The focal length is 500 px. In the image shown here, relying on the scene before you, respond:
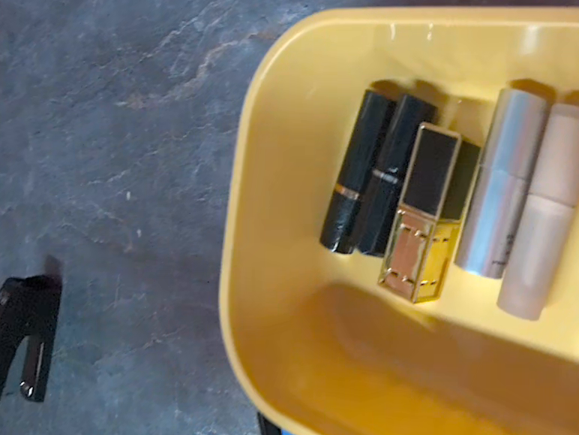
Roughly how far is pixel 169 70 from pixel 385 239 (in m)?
0.23

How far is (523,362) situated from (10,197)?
505 mm

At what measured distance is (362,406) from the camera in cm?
23.1

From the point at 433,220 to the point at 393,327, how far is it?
6.8 cm

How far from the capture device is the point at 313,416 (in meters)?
0.22

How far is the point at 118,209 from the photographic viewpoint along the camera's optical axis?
1.468ft

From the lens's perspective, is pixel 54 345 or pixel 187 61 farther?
pixel 54 345

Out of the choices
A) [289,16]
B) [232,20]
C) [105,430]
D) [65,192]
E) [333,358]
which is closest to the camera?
[333,358]

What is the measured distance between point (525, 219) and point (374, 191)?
0.254 feet

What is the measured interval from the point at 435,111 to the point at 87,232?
1.090 ft

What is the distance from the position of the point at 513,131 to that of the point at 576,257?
5.8 centimetres

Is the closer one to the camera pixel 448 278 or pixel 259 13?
pixel 448 278

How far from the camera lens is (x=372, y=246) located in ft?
0.82

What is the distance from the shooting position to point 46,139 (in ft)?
1.72

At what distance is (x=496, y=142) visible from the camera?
0.20 meters

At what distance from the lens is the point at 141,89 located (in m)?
0.43

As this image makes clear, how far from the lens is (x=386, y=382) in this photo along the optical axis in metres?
0.25

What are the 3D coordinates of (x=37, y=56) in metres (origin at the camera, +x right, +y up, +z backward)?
(-0.204, 0.128, -0.539)

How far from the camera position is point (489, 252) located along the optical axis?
202mm

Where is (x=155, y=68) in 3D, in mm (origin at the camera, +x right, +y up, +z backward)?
(-86, 98, -417)

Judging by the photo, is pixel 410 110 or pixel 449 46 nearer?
pixel 449 46

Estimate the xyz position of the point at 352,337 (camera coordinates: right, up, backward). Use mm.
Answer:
(35, -61, -274)

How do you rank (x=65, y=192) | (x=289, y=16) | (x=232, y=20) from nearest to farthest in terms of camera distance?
(x=289, y=16)
(x=232, y=20)
(x=65, y=192)
